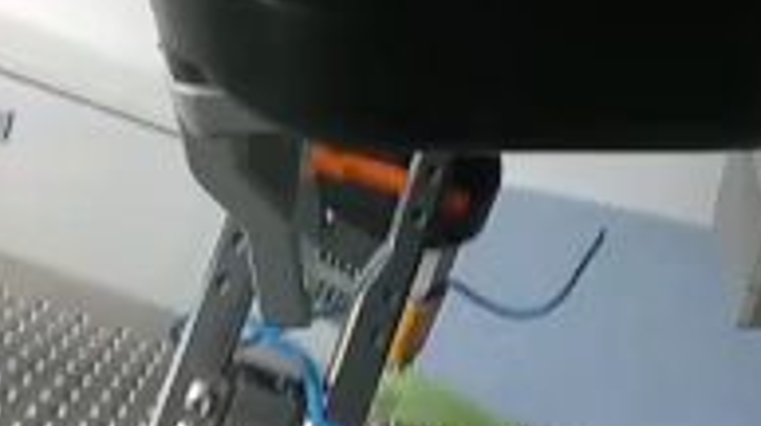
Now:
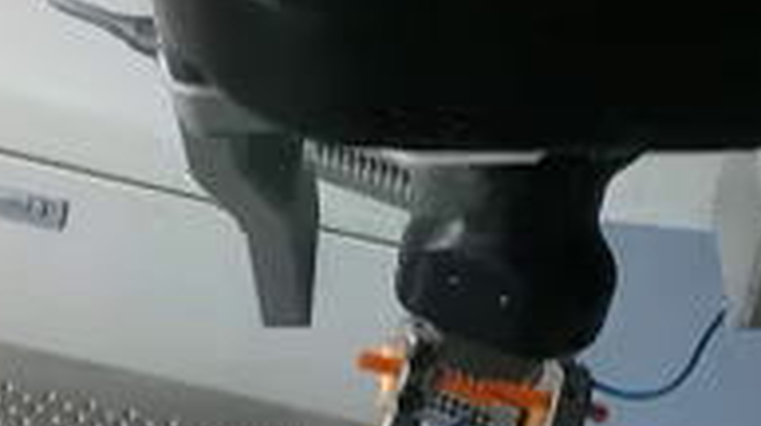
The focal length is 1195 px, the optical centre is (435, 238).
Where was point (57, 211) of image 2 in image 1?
[1, 120]
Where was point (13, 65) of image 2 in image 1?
out of view
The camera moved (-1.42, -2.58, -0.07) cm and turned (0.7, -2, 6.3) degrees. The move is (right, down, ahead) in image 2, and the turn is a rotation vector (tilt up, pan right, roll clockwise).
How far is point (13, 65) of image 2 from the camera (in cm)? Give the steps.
Same point in image 1: out of view, so can't triangulate
Estimated depth ≈ 132.2 cm
